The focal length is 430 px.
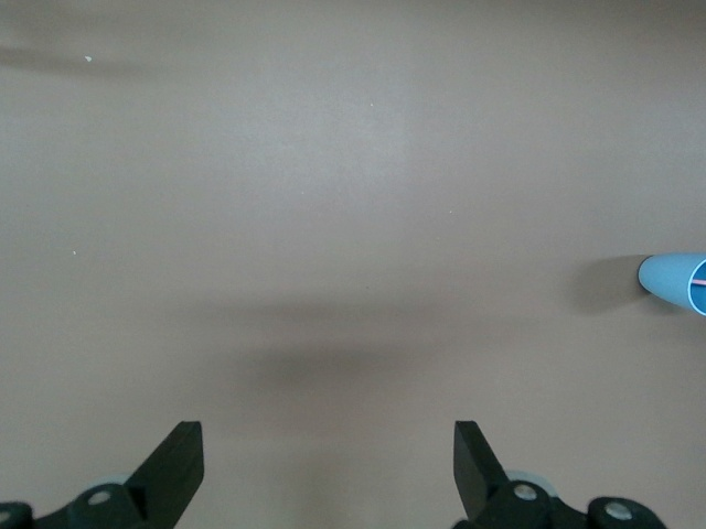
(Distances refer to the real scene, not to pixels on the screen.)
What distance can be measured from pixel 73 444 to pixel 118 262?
0.280 metres

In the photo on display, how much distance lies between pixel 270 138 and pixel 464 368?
421 millimetres

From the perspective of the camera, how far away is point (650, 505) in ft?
2.269

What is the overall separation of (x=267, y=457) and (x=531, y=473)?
16.17 inches

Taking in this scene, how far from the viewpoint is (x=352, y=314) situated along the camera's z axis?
600 millimetres

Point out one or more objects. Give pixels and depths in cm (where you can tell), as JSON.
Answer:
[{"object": "chopstick", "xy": [697, 281]}, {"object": "blue cup", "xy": [670, 281], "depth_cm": 55.2}]

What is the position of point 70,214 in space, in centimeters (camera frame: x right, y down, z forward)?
(-37.2, -7.1, 55.0)

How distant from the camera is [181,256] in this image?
1.868 feet

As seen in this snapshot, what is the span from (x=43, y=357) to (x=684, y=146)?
36.65 inches

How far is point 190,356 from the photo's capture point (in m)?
0.596

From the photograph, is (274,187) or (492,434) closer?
(274,187)

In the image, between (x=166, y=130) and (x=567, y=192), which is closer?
(x=166, y=130)

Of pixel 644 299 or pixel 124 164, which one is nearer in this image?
pixel 124 164

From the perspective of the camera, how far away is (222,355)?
59.9 centimetres

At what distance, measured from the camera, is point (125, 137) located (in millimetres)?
537

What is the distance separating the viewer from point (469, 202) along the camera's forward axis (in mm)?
581

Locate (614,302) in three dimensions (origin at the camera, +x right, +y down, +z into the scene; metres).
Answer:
(0.379, 0.049, 0.622)

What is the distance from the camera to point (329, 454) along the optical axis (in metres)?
0.638
